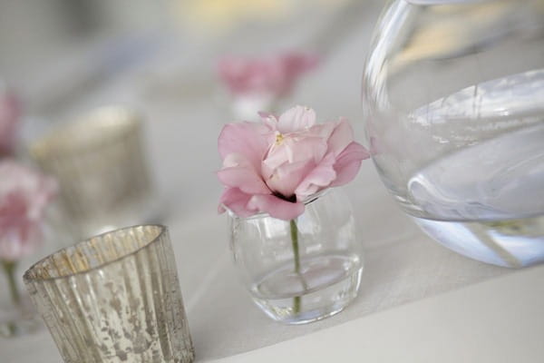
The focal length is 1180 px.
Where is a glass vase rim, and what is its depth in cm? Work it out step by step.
Position in the image: (99, 266)
Opposite edges: (23, 279), (166, 230)
Size in pixels = √((166 - 23)² + (279 - 230)²) = 151 px
True size ≈ 6.7 cm
Depth = focal length · true size / size in pixels = 1180 · 6.7 / 151 = 52.4 cm
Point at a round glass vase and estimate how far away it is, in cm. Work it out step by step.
Position in the image: (300, 259)
Opposite edges: (239, 275), (360, 243)
Size in pixels = √((360 - 239)² + (275 - 243)²) = 125 px
True size ≈ 5.7 cm
Depth = focal length · true size / size in pixels = 1180 · 5.7 / 125 = 53.8 cm
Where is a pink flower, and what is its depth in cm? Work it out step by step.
Position in the image: (285, 162)
Opposite edges: (219, 179), (359, 144)
Size in pixels = √((359 - 219)² + (179 - 144)²) = 144 px
True size ≈ 6.3 cm
Depth = focal length · true size / size in pixels = 1180 · 6.3 / 144 = 51.6 cm
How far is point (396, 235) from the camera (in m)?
0.63
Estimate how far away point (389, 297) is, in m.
0.55
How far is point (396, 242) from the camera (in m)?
0.62
